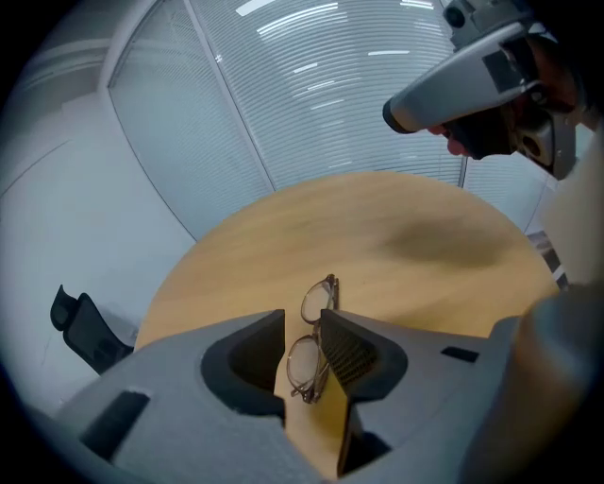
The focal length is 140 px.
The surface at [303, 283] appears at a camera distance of 0.214 meters.
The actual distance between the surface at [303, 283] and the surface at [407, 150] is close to 0.751 meters.
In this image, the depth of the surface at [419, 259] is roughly 0.168 meters.
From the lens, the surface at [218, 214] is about 0.984 meters away.
